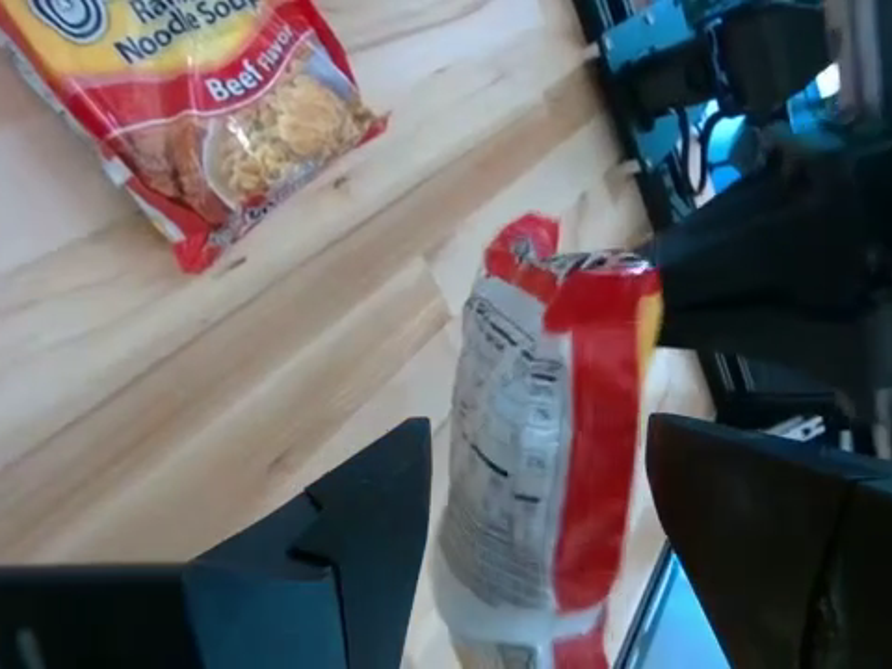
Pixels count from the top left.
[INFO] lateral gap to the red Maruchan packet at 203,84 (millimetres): left: 120
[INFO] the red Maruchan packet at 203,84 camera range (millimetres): 232
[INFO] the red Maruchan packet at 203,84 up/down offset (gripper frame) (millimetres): up: 70
